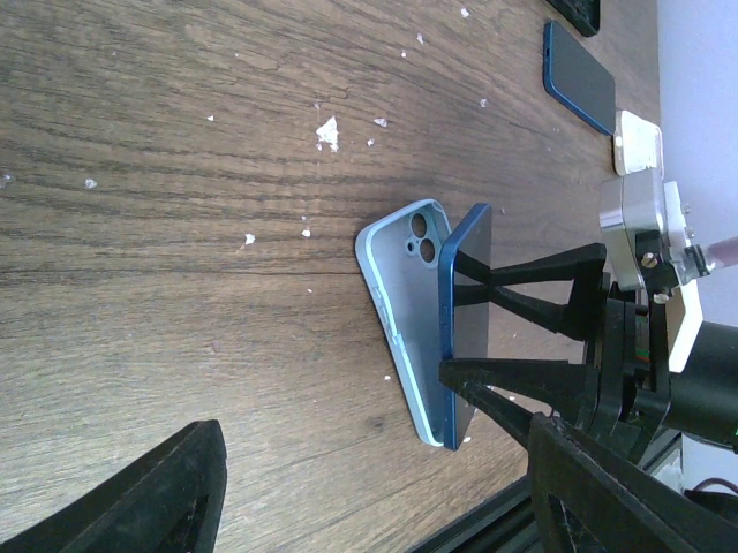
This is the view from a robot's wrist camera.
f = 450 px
<question>Looking at this frame, should the TCP go left to align with the blue-edged phone @ (465, 323)?</question>
<answer>No</answer>
<question>What's the camera's distance to the blue-edged phone @ (465, 323), in millimetres? Leave out the unit.</question>
<answer>261</answer>
